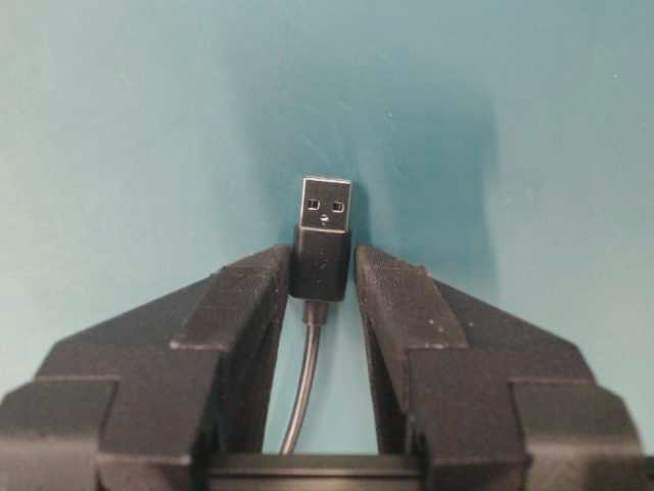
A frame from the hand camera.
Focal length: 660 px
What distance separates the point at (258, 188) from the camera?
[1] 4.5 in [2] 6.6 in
2
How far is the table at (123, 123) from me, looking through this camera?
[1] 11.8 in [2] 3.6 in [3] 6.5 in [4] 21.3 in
3
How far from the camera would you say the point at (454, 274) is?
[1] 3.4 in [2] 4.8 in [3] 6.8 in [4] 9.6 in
3
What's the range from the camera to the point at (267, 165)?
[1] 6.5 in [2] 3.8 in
1
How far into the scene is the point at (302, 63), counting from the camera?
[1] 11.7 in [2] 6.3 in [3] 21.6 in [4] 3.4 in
2
